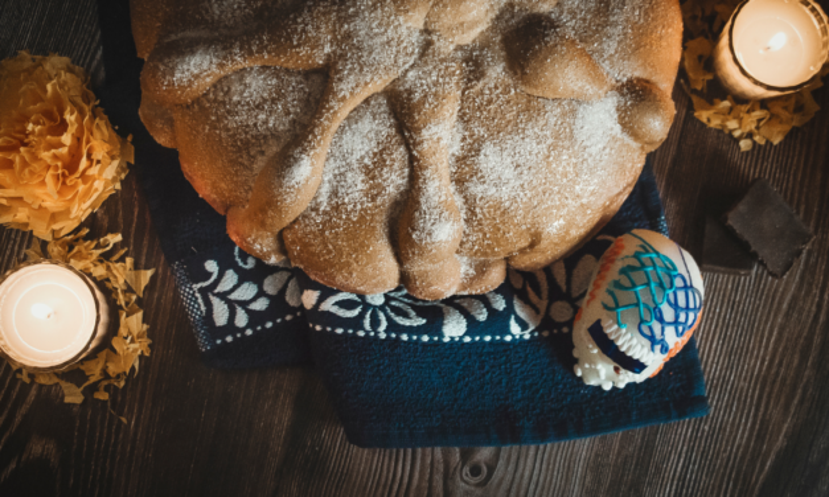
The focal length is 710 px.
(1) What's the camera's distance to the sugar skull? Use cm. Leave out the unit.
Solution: 25.4
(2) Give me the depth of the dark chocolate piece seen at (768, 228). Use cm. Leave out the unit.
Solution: 28.6
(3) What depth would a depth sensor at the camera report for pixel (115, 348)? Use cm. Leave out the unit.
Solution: 30.0
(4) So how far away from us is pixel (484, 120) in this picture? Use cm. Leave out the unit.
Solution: 21.7
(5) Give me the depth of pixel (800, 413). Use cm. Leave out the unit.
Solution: 30.0
